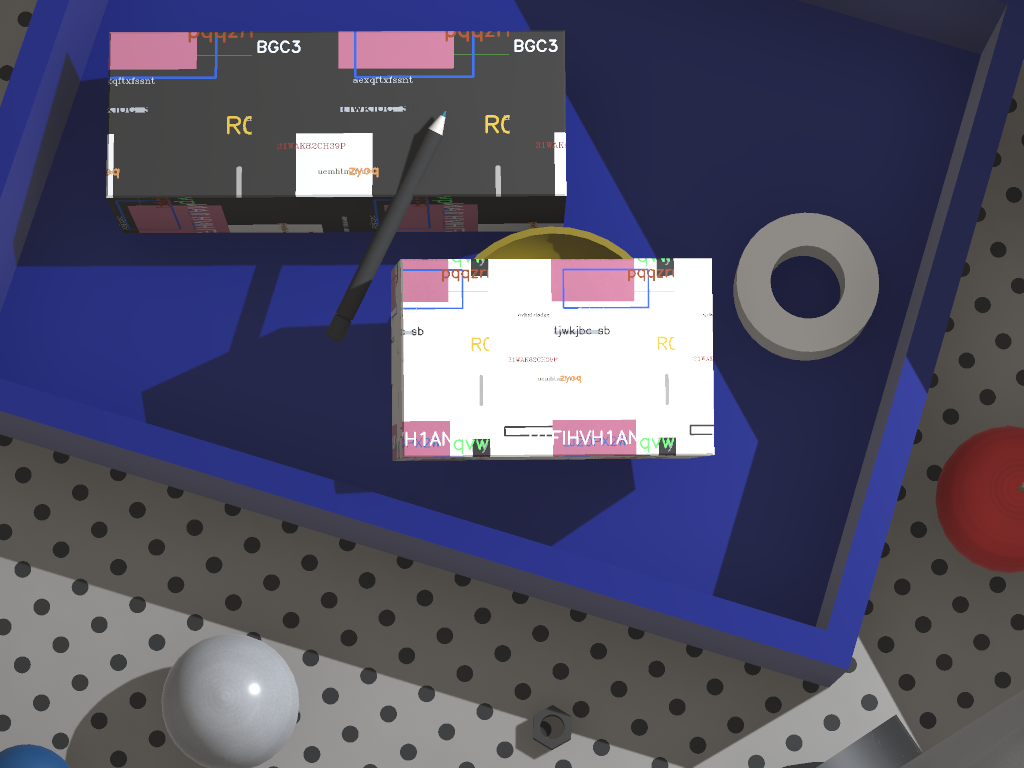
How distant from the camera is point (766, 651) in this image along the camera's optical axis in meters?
1.286

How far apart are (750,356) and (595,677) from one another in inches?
6.06

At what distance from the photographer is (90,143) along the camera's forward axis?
54.26 inches

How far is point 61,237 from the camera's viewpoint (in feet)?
4.495

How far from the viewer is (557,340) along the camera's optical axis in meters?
1.260

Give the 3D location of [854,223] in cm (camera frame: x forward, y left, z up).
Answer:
(137.3, -14.9, 7.0)

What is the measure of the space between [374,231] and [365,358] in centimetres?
5.6

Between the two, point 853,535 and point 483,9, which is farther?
point 483,9

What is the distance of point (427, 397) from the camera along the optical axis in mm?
1253

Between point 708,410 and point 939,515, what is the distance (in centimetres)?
12.4

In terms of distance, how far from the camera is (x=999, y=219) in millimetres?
1377

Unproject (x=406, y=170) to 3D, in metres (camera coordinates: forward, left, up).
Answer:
(1.310, 0.044, 0.089)

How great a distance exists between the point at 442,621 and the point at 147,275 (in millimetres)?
198

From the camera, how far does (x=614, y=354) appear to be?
4.140 ft

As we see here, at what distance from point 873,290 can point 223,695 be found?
326 millimetres

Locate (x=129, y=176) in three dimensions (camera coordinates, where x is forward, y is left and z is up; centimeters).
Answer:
(131.0, 15.9, 8.6)

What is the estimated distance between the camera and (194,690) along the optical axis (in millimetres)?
1283

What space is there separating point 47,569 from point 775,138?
1.202 ft

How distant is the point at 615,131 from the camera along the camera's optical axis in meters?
1.381
